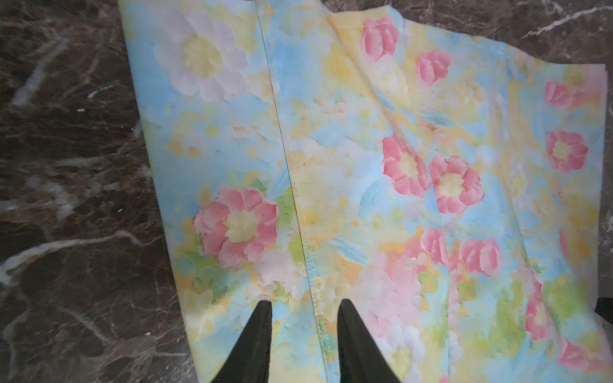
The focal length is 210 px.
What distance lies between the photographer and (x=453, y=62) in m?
0.20

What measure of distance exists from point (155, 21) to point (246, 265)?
0.14 metres

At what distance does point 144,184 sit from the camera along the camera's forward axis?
0.417 ft

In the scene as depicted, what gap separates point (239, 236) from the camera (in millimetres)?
129

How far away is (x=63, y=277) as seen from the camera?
11.5cm

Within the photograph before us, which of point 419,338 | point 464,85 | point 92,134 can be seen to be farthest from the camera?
point 464,85

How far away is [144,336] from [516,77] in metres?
0.39

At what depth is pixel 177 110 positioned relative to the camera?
123mm

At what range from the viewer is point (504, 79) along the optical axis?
225 mm

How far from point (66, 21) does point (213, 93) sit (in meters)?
0.09

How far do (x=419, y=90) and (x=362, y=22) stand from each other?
7.2 centimetres

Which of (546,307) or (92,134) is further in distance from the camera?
(546,307)

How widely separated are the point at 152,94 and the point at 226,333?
13.6cm

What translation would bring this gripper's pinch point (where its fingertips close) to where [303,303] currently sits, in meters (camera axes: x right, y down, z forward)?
(0.000, 0.016, 0.044)

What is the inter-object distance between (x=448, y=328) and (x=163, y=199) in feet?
0.71

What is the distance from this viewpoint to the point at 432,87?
19.2cm

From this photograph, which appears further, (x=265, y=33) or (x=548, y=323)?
(x=548, y=323)

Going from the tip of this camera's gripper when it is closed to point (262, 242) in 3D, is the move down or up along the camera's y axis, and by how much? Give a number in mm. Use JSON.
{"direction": "up", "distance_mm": 22}

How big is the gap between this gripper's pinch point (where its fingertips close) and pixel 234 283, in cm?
5.2

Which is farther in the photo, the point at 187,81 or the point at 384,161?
the point at 384,161

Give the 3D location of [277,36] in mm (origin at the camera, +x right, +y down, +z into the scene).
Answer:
(-17, -94, 139)

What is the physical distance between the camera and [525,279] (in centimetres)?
19.6

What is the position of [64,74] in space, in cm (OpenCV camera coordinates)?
(-13.1, -6.0, 11.7)

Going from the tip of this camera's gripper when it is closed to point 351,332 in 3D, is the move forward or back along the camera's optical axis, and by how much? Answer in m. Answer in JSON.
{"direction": "back", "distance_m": 0.020}

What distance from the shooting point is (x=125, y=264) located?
12.3 cm

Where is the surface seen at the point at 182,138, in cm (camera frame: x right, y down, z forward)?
(-7.0, -2.9, 12.4)

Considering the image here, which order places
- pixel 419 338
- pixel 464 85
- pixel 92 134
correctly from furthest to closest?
pixel 464 85
pixel 419 338
pixel 92 134
